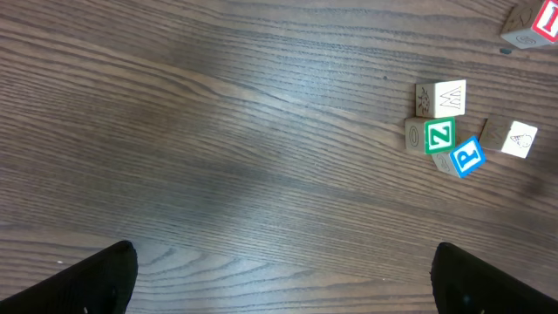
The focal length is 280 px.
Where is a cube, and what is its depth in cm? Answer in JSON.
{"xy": [440, 96], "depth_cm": 24.2}
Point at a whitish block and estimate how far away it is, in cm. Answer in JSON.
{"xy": [508, 135], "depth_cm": 26.1}
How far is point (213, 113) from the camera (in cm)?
24.5
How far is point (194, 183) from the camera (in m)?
0.26
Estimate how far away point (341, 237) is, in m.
0.29
